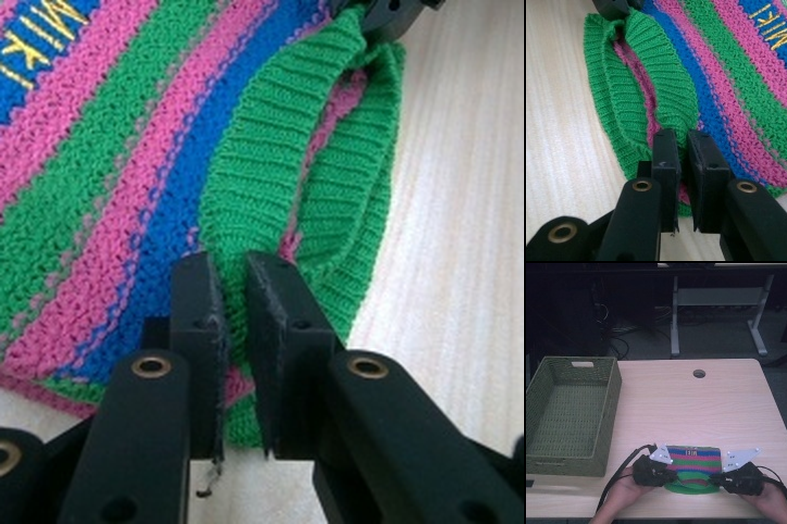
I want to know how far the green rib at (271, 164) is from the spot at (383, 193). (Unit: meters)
0.039 m

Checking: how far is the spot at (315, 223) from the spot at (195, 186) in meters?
0.034 m

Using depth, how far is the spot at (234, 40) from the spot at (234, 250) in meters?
0.083 m

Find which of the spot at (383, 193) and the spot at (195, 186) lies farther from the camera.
The spot at (383, 193)

